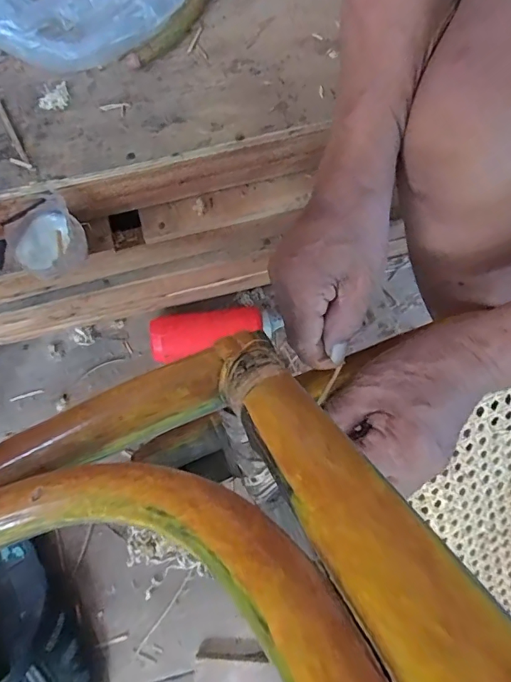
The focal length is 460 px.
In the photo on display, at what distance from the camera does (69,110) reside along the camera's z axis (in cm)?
31.3

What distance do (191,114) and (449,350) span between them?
9.62 inches

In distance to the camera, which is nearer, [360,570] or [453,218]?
[360,570]

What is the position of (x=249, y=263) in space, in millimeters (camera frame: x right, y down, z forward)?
(-7, -85, 479)

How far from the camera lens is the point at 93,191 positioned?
12.89 inches

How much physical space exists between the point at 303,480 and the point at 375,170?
19.0 centimetres

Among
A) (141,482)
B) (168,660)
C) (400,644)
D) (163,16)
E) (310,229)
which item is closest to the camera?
(400,644)

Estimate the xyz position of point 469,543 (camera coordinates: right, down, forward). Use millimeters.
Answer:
(176, 164, 419)

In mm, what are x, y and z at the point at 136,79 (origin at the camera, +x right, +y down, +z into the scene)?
(-93, -204, 325)

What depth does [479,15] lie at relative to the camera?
0.26 metres

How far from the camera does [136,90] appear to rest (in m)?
0.32

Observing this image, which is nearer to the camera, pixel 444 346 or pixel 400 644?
pixel 400 644

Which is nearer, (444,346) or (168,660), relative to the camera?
(444,346)

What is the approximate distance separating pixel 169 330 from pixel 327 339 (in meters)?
0.28

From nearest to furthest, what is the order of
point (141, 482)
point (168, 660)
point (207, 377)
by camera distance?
point (141, 482) → point (207, 377) → point (168, 660)

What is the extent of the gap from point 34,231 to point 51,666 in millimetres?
426

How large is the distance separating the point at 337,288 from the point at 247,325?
29.0 centimetres

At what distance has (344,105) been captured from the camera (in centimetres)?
27.1

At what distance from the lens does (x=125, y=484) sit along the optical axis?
7.51 inches

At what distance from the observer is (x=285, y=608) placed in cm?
13.0

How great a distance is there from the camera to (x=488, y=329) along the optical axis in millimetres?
285

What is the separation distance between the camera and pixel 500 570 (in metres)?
0.45

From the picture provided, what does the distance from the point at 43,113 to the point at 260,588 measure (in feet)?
1.09
